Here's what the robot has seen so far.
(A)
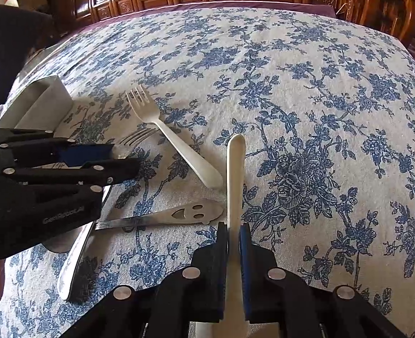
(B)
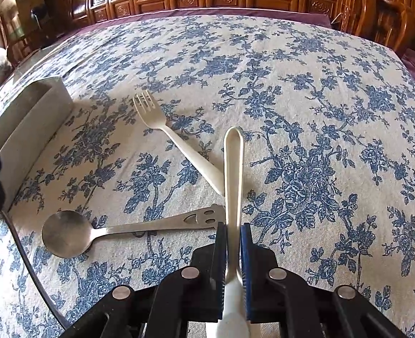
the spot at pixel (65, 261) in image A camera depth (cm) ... 14.8
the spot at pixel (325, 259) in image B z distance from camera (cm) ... 12.8
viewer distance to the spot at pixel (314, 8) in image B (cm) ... 77.3
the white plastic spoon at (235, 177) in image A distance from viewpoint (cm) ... 13.6
